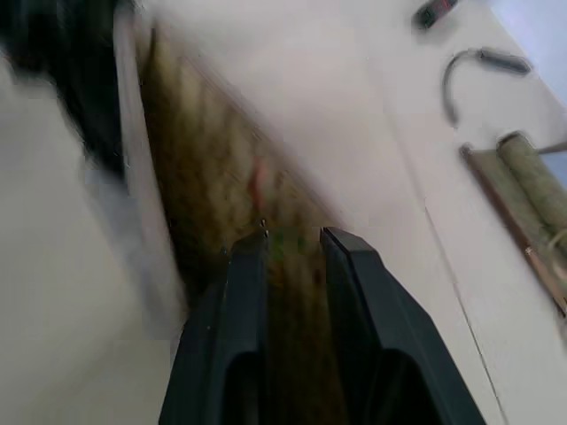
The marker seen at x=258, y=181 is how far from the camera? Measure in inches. In camera coordinates, the marker seen at x=258, y=181 has a depth of 4.9 in.
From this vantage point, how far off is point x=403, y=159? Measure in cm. Along the camera's viewing axis, point x=403, y=159 is 35.6 cm out.
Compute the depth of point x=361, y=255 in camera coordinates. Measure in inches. From the lens, point x=361, y=255 is about 3.0 in away.
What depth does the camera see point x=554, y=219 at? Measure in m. From the lens, point x=554, y=219 is about 0.376 m away.
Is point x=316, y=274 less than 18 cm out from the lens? yes
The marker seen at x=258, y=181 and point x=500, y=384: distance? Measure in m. Between the marker seen at x=258, y=181 and point x=500, y=384, the distance is 0.260 m.
